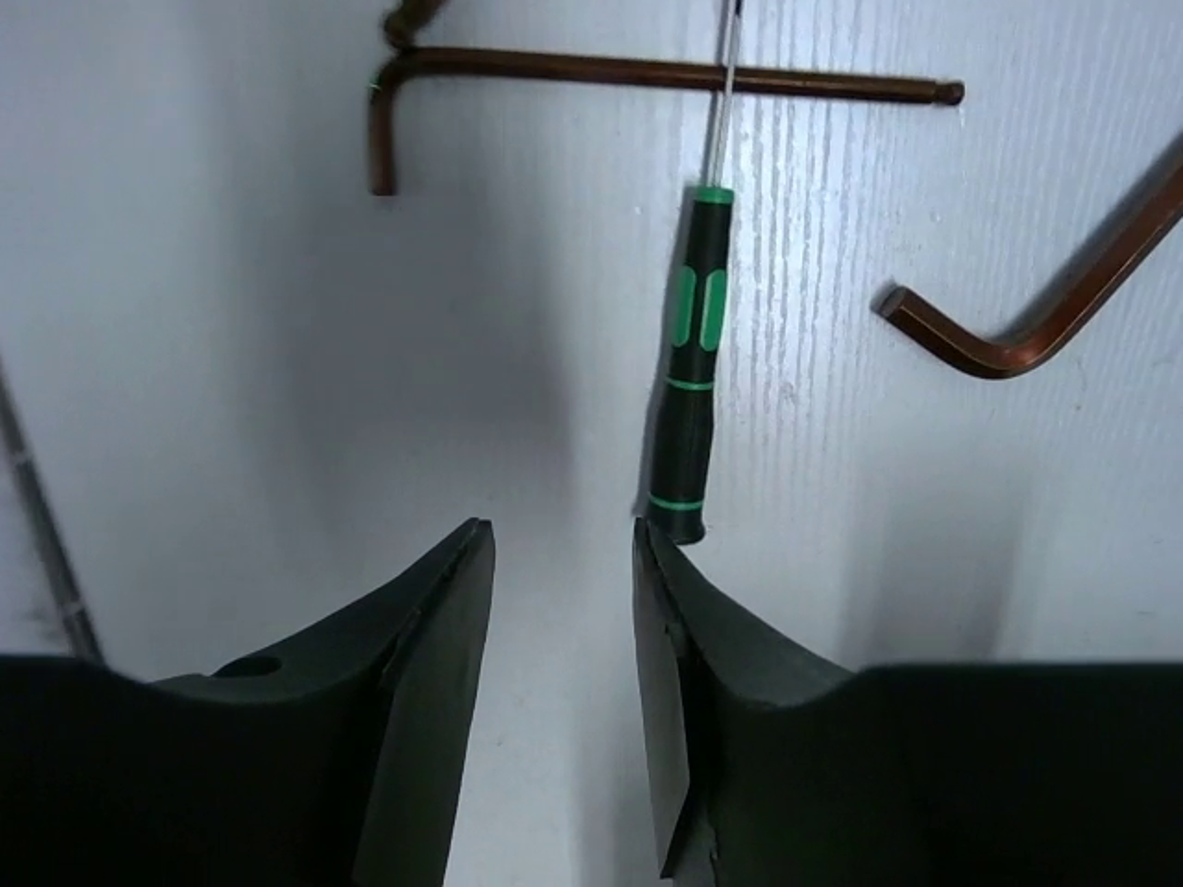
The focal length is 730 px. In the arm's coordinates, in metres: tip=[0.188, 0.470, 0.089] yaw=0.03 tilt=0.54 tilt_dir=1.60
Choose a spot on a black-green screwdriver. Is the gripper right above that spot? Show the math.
Black-green screwdriver: at (684, 429)
Going straight down, the gripper lands at: (570, 433)
Error right in the picture ≈ 0.032 m
Error up in the picture ≈ 0.006 m
Picture right, in the arm's axes = (cos(yaw), sin(yaw)) = (cos(0.03), sin(0.03)) = (1.000, 0.030)
Picture up, in the arm's axes = (-sin(yaw), cos(yaw)) = (-0.030, 1.000)
Move = error right · picture right + error up · picture up = 0.032 · (1.000, 0.030) + 0.006 · (-0.030, 1.000) = (0.032, 0.007) m
New position = tip + move = (0.188, 0.470) + (0.032, 0.007) = (0.220, 0.477) m
Distance to move = √(0.032² + 0.007²) = 0.033 m
Lined up (within 0.02 m)? 0.033 ≥ 0.02, so no
